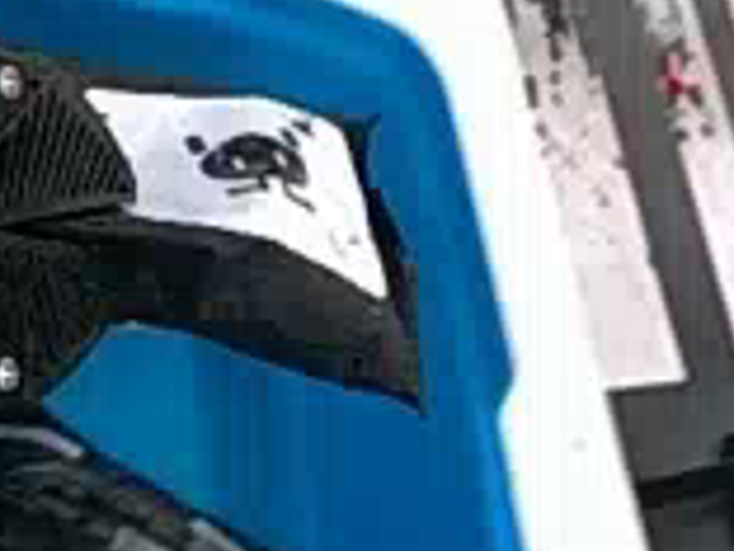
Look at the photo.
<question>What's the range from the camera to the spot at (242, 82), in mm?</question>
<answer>Roughly 310 millimetres.</answer>
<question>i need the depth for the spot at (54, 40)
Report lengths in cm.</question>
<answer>Roughly 26.9 centimetres.</answer>
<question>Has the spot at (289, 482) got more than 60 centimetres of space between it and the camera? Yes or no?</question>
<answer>No.</answer>
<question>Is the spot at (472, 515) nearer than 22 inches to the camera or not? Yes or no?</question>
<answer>Yes.</answer>
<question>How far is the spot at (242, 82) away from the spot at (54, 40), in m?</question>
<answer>Roughly 0.060 metres.</answer>
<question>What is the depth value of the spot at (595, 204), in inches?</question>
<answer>Roughly 84.6 inches.</answer>
